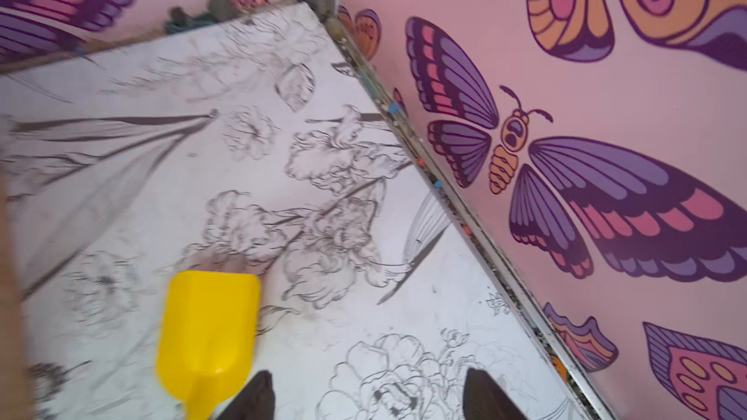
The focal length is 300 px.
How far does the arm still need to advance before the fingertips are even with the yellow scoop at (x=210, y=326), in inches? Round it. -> 4
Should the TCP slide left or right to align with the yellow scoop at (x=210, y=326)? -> left
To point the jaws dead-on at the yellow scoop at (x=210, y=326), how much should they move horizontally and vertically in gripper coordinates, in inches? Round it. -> left by 5; down by 3
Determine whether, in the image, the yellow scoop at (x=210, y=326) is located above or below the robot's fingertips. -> above
